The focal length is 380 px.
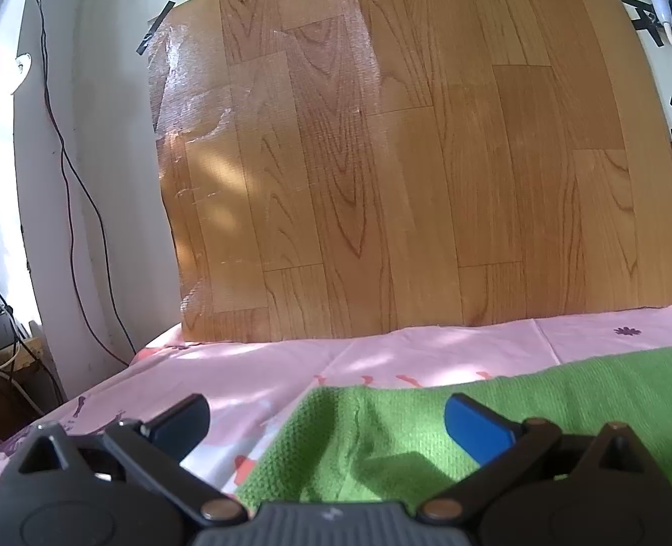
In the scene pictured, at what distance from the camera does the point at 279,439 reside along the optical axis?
19.8 centimetres

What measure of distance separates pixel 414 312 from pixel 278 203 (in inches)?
9.26

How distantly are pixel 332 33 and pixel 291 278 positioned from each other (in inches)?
13.81

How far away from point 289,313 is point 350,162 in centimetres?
22.3

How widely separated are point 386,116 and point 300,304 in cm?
28.0

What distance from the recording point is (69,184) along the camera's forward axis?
541 mm

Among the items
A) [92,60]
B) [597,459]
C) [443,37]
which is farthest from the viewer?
[92,60]

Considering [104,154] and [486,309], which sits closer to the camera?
[486,309]

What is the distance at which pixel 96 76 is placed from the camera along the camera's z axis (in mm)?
526

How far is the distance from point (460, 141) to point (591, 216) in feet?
0.660

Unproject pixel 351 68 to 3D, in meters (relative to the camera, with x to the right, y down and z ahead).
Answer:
(0.021, -0.272, 0.444)

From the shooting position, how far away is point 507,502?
5.3 cm

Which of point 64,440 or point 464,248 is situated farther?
point 464,248

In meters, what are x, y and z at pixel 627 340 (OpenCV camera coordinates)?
(0.317, 0.065, 0.312)

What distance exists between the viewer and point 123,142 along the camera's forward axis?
0.540 meters

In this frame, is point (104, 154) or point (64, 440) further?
point (104, 154)

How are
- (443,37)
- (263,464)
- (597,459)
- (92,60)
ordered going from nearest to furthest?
(597,459), (263,464), (443,37), (92,60)

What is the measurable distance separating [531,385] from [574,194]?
1.114 feet

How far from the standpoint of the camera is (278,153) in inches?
19.37

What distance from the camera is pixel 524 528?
46 mm

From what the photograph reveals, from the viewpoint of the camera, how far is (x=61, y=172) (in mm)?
524

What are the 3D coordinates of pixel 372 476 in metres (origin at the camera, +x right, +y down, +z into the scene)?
(0.019, 0.103, 0.171)

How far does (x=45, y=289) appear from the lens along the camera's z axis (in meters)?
0.487
